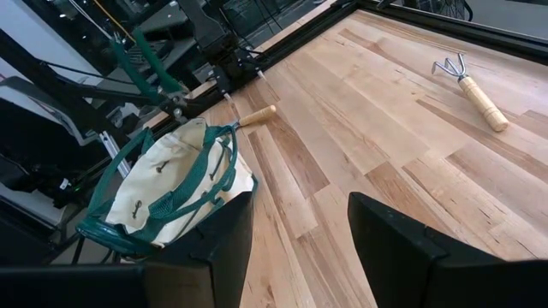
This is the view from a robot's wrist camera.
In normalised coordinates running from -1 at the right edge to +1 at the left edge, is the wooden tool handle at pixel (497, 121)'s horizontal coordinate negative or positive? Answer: Negative
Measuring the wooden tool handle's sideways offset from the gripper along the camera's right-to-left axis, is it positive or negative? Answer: Negative
